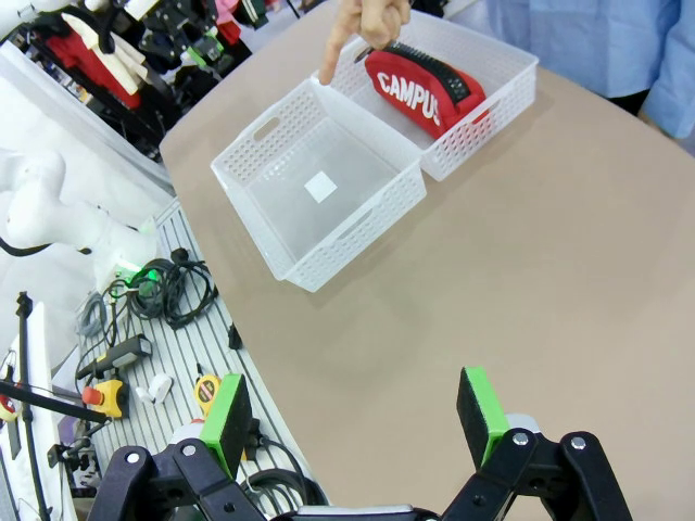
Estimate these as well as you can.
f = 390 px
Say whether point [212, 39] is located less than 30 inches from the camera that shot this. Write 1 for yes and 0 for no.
1

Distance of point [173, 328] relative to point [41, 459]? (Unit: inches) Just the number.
21.0

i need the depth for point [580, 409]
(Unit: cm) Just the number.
31.3

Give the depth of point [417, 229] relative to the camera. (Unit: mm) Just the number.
474

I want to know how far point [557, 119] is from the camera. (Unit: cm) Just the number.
44.9

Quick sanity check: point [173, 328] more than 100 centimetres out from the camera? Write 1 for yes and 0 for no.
0

